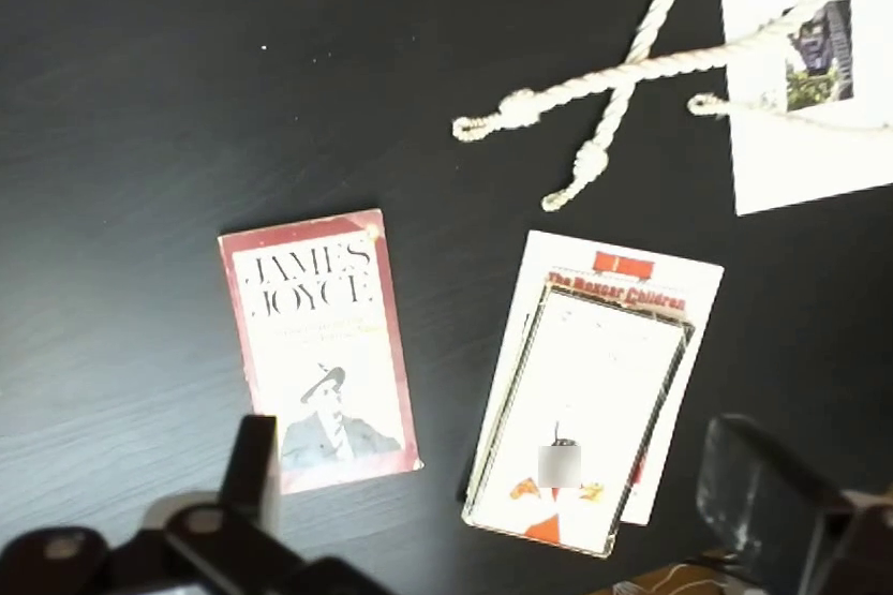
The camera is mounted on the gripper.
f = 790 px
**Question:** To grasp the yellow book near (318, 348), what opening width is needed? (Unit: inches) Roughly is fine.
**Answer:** 4 in

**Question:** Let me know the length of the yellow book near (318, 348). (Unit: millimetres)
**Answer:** 186 mm

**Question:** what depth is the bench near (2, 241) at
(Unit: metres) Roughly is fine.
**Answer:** 0.50 m

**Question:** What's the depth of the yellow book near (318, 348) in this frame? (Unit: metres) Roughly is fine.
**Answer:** 0.54 m

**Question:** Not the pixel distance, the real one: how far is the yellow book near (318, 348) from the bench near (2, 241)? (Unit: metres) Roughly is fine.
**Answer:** 0.21 m

